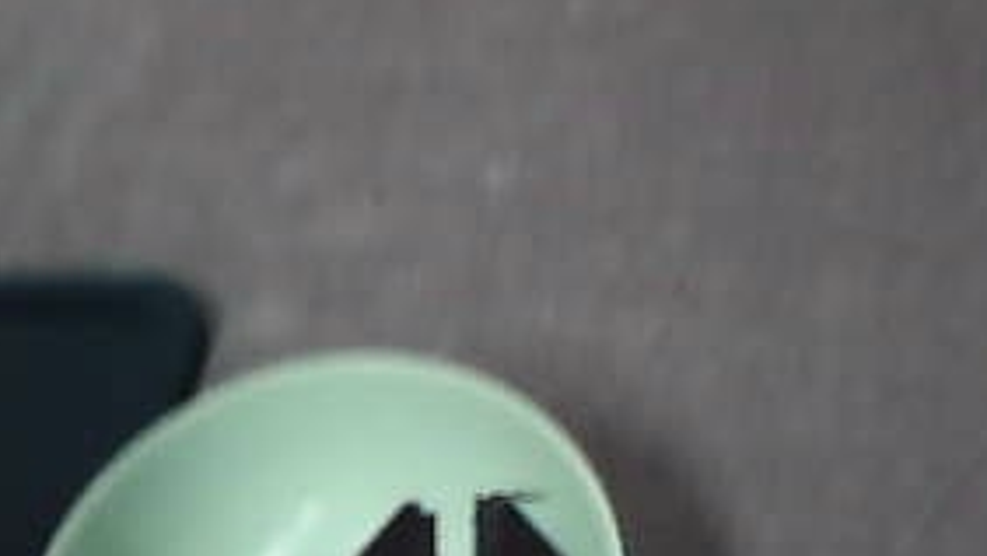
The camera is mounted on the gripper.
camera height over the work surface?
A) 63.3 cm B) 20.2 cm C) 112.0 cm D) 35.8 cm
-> D) 35.8 cm
